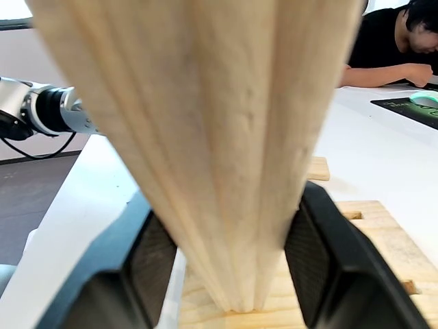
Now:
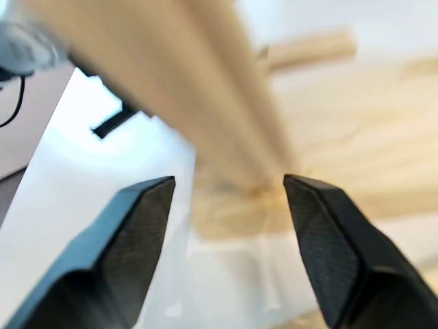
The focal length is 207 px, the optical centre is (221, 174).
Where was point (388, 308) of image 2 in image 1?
on the gripper
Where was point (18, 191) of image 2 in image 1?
[47, 214]
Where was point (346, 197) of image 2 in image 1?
on the gripper
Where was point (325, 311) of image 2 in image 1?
on the gripper
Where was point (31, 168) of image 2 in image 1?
[62, 195]
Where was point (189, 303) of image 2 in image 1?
out of view
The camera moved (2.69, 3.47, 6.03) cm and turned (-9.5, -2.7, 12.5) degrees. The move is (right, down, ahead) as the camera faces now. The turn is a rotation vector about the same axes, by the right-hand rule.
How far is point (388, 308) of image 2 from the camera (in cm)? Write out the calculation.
In image 1: it moves with the camera, so can't triangulate
Estimated depth ~ 5.1 cm
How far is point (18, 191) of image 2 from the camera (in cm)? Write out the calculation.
In image 1: (47, 214)
Lens distortion: small
With the camera's turn undone = (47, 214) rotated by (9.5, 2.7, -12.5) degrees = (76, 212)
Disparity in x = 76 - 18 = 58 px
Pixels from centre = 76 - 221 = -145 px
Depth = (focal length * move right - pixels from centre * move ahead) / disparity = (207 * 2.69 - (-145) * 6.03) / 58 = (556.83 - (-874.35)) / 58 = 1431.18 / 58 = 24.7 cm
